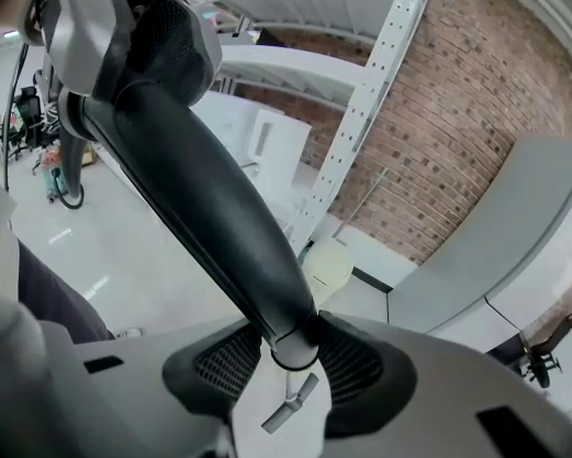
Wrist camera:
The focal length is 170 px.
distance from camera to the spot at pixel 238,267	61mm.
closer to viewer the spot at pixel 247,145 vs the spot at pixel 335,300	The spot at pixel 247,145.
depth of the spot at pixel 272,180	598mm.
farther one between the spot at pixel 259,159 and the spot at pixel 192,305	The spot at pixel 192,305.
distance between the spot at pixel 272,180 and the spot at pixel 192,305	746mm.
the spot at pixel 403,233 depth	985mm.
